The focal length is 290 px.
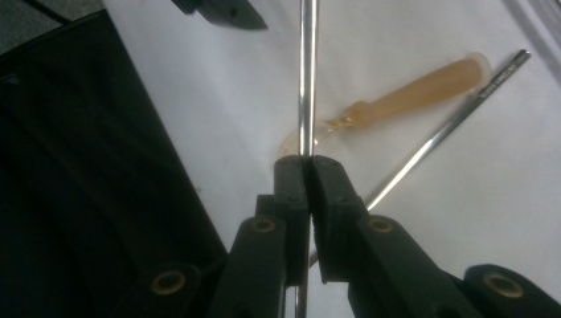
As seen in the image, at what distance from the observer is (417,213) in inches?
6.54

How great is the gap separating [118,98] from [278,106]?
15.4 cm

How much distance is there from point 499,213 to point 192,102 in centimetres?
19.2

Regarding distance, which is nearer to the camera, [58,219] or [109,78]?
[58,219]

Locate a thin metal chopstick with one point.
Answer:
(304,80)

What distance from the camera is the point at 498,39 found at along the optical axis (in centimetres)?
17.4

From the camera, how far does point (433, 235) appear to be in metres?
0.17

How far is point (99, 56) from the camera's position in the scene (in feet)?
0.91

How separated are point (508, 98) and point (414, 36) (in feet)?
0.22

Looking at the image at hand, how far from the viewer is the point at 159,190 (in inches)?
7.97

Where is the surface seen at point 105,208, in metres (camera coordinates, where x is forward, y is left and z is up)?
(0.206, 0.126, -0.036)

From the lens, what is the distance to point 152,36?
180 mm

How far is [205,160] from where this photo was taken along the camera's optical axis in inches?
6.76

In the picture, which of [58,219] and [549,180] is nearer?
[549,180]

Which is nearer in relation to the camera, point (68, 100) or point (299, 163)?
point (299, 163)

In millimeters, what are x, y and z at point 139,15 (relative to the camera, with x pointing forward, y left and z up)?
(181, 89, 91)

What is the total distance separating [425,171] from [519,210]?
0.188 ft

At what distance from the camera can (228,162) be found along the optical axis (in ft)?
0.56
